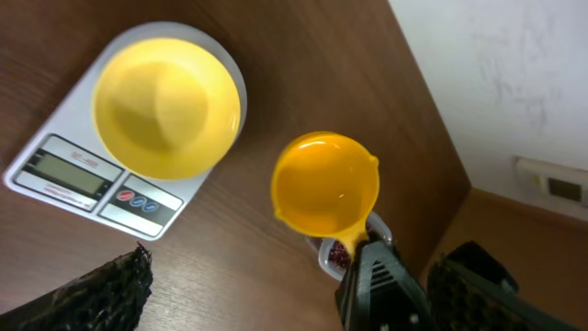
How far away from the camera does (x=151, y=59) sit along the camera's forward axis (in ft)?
0.88

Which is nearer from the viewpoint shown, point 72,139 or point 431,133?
point 72,139

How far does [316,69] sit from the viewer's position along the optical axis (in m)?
0.43

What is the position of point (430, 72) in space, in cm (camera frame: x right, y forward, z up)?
(25.8, 56.2, 17.8)

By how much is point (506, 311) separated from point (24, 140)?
14.01 inches

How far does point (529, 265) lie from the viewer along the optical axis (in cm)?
70.7

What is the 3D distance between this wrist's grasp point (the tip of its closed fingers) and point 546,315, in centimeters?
6.3

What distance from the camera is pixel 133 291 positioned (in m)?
0.09

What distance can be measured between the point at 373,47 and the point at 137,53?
0.37m

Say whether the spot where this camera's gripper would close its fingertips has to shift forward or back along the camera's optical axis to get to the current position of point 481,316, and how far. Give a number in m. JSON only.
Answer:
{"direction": "back", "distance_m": 0.021}

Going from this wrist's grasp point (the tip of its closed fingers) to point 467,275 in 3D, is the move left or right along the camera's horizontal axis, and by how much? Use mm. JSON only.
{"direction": "right", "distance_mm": 48}

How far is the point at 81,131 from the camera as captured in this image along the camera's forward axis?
0.880 ft

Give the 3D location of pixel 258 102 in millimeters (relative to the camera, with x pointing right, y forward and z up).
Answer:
(-47, 391, 83)

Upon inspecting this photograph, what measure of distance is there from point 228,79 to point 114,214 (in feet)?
0.61

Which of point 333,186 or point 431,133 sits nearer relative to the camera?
point 333,186

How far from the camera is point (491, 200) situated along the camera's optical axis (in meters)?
0.83

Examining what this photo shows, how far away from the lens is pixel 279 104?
0.41 meters

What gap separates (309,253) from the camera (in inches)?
20.83

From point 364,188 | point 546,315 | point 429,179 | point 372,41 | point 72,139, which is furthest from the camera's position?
point 429,179

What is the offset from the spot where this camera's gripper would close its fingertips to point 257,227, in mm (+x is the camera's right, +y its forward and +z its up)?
(-54, 351, -58)

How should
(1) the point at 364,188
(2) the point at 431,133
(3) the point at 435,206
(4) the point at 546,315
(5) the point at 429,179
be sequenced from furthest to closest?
(3) the point at 435,206, (5) the point at 429,179, (2) the point at 431,133, (1) the point at 364,188, (4) the point at 546,315

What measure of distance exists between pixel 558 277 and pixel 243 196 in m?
0.74

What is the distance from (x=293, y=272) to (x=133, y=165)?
0.35 m

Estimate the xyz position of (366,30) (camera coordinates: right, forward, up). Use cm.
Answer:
(11.2, 46.5, 21.2)

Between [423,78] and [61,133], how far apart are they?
58.2 cm

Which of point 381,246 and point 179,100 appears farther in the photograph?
point 179,100

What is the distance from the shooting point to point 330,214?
19.4cm
